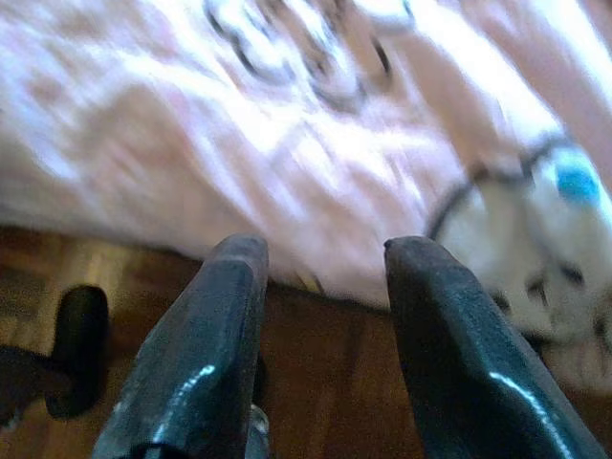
Q: How far away does the surface at (377, 123) sit from the point where this was shot?
A: Roughly 25.4 centimeters.
Q: Straight-line distance, the surface at (377, 123) to the surface at (486, 302)?
A: Approximately 20.7 centimeters.
Q: Which of the surface at (311, 404) and the surface at (421, 175) is at the front, depth-wise?
A: Closer: the surface at (421, 175)
Q: What's the camera depth reading for the surface at (486, 302)?
A: Approximately 6.5 centimeters.
Q: Find the distance between the surface at (230, 117) and the camera.
A: Roughly 24.8 centimeters.
